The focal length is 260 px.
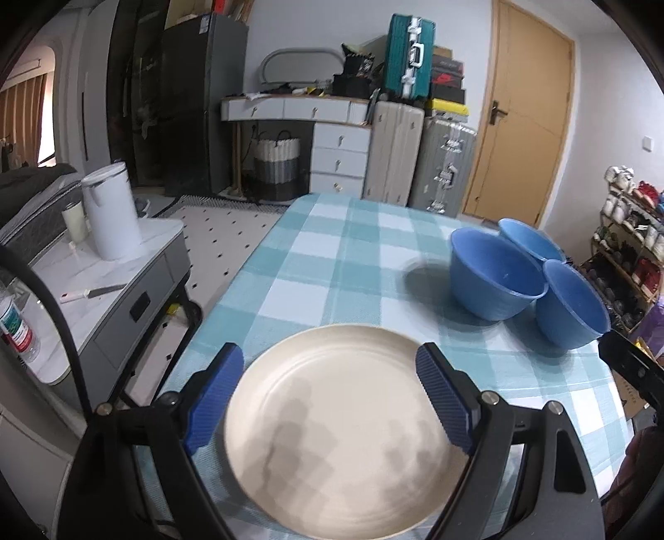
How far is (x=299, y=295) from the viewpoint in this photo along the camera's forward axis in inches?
13.11

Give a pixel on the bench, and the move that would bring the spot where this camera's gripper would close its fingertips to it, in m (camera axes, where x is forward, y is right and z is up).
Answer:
(348,270), offset (0.257, 0.029, 0.043)

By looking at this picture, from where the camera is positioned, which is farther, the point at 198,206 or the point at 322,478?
the point at 198,206

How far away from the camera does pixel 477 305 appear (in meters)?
0.296

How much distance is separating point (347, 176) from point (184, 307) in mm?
1238

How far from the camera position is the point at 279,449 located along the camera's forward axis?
17.2 centimetres

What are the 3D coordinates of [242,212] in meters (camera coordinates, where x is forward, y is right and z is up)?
(1.525, -0.558, 0.401)

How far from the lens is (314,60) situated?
4.539ft

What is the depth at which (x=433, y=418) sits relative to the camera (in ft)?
0.639

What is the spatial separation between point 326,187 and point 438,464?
5.337ft

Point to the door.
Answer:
(526, 120)

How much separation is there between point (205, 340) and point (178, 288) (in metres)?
0.498

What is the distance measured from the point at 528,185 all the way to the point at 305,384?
8.283 ft

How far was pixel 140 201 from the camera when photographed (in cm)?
147.1

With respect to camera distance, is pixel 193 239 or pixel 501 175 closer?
pixel 193 239

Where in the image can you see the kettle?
(110, 211)

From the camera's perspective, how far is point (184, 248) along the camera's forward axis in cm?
65.9

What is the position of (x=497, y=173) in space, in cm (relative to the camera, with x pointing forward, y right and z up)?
(171.4, 143.6, 88.2)

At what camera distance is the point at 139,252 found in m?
0.513
